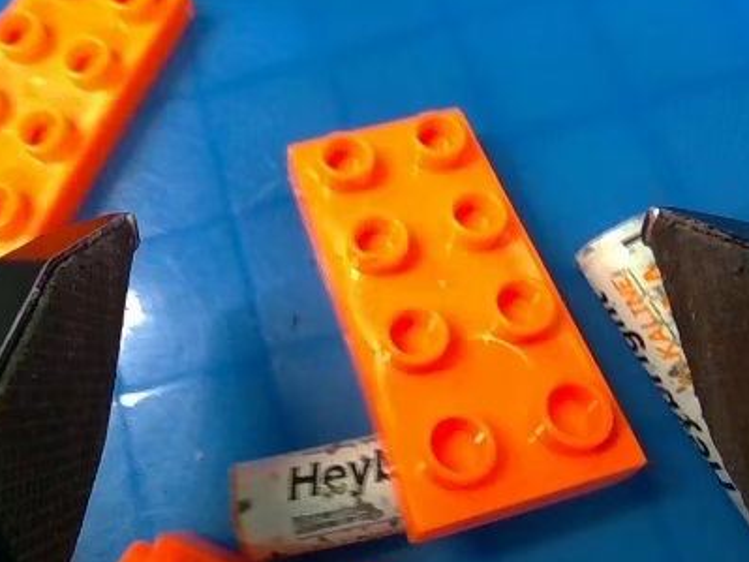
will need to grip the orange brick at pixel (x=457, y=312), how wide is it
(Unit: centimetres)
3.2 centimetres
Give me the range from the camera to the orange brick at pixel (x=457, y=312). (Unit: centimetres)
11.0 centimetres
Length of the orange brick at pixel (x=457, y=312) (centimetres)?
6.3 centimetres
